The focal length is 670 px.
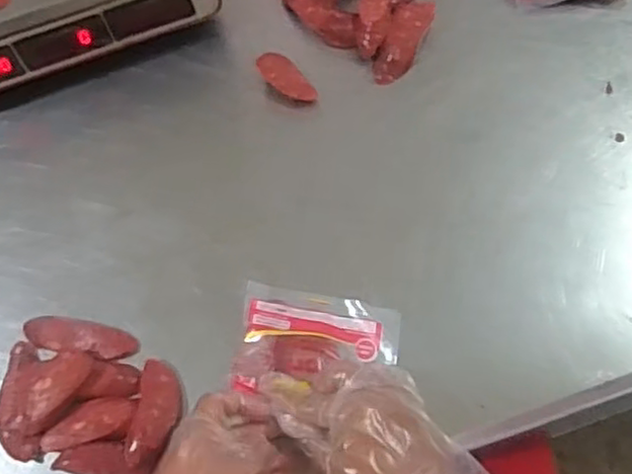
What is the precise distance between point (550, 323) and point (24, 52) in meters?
0.606

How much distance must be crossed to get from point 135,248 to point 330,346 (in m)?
0.230

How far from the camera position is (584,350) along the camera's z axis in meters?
0.605

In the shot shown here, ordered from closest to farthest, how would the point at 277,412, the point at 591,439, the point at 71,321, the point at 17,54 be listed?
the point at 277,412
the point at 71,321
the point at 17,54
the point at 591,439

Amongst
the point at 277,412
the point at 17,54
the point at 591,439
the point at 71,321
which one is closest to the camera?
the point at 277,412

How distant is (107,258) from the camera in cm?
68.9

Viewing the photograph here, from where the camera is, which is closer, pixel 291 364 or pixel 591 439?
pixel 291 364

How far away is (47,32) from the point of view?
71.9 centimetres

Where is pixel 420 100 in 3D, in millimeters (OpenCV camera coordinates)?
(115, -149, 728)

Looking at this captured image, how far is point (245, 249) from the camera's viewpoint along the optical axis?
689mm

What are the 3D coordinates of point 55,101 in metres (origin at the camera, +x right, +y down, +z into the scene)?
(-0.297, -0.155, 0.778)

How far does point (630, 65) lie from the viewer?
724 mm

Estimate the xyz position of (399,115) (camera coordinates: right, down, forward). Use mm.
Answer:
(91, -132, 724)

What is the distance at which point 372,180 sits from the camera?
0.704 meters

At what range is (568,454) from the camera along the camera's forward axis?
1.279m

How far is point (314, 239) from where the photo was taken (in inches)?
27.09

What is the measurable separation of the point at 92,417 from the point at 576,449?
1.012 metres

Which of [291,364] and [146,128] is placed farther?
[146,128]

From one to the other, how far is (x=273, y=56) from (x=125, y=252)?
26.7cm

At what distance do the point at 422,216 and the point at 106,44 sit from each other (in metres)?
0.397

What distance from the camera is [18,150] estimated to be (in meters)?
0.749

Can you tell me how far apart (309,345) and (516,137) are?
0.308 meters

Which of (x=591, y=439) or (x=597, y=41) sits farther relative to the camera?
(x=591, y=439)
